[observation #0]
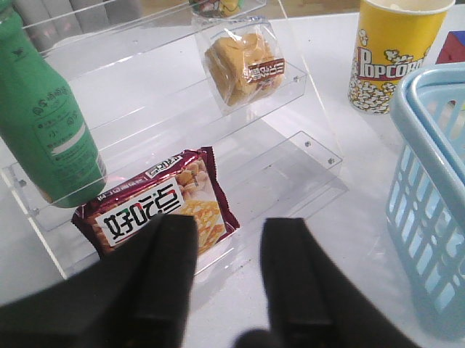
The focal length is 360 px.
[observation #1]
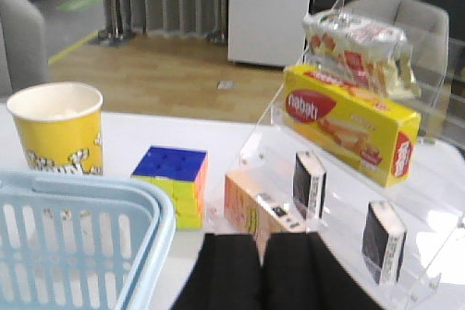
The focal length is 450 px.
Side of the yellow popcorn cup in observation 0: right.
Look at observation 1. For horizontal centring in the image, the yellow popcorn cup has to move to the right.
